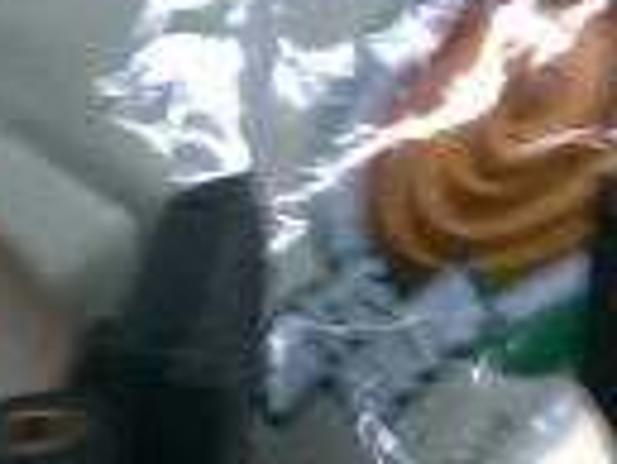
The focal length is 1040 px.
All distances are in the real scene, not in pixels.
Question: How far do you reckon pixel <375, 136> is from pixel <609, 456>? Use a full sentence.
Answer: Between pixel <375, 136> and pixel <609, 456>, the distance is 5.5 centimeters.

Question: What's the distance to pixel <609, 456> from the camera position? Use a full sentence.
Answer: Pixel <609, 456> sits 14.3 centimeters from the camera.

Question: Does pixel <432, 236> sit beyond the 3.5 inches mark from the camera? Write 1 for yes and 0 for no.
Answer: 1

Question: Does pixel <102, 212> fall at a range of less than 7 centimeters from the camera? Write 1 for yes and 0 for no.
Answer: 0

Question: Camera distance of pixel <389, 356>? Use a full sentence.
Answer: The estimated depth of pixel <389, 356> from the camera is 13.9 centimeters.

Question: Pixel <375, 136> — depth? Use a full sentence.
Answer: The distance between the lens and pixel <375, 136> is 14.3 centimeters.

